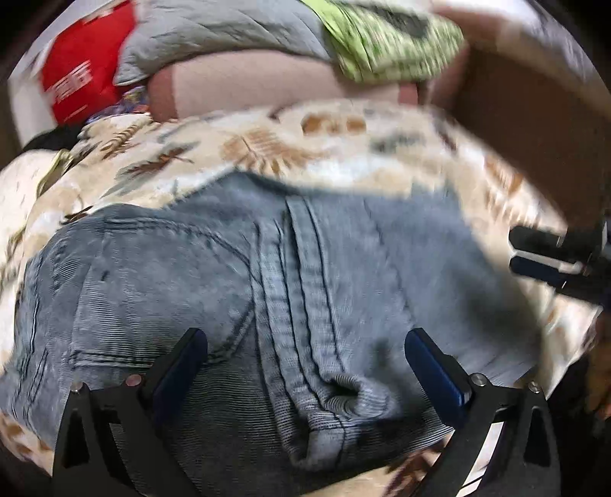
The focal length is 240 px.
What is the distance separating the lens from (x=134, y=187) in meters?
0.224

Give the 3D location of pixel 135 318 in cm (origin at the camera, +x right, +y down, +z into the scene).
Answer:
(-10.1, 3.4, 11.1)

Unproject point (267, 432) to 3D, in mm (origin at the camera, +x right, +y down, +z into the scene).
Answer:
(-17, 78, 86)

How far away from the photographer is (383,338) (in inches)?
4.72

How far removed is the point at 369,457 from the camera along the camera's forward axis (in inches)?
2.94

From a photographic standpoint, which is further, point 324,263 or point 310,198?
point 310,198

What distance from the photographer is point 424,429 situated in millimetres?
81

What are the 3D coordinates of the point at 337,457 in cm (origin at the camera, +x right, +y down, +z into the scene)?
(1.4, 8.4, 7.4)

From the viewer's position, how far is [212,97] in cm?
44.4

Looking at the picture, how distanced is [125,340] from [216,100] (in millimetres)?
582

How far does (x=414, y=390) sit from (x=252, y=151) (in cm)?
30.9

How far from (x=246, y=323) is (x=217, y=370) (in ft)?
0.106

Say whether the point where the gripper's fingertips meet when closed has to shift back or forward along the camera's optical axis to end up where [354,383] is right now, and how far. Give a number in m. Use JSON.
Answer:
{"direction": "back", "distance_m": 0.038}

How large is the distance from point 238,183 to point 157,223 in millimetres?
82

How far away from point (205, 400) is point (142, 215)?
13.8 centimetres

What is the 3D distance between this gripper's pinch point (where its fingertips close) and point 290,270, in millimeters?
33

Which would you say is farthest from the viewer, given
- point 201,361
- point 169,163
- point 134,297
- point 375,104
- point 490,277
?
point 375,104

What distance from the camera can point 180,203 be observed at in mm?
183

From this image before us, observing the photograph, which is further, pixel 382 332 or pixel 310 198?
pixel 310 198

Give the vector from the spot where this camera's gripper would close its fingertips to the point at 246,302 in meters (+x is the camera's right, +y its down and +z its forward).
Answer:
(-0.035, -0.011, 0.006)

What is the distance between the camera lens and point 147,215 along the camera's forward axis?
0.147 meters

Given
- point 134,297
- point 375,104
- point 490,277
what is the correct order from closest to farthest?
point 134,297 < point 490,277 < point 375,104

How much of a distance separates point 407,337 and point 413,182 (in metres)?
0.215

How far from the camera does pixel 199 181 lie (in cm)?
22.5

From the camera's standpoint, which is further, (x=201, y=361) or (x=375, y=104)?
(x=375, y=104)

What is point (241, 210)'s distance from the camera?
0.608 ft

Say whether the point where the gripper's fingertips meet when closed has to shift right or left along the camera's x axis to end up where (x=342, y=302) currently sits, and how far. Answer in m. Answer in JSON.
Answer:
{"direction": "right", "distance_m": 0.022}
